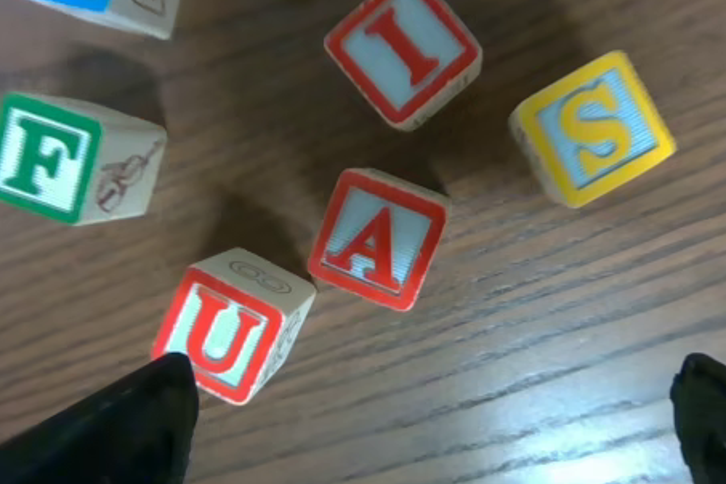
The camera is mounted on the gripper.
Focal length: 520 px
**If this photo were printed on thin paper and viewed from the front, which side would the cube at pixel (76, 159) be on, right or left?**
left

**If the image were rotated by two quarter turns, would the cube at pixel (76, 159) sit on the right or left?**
right

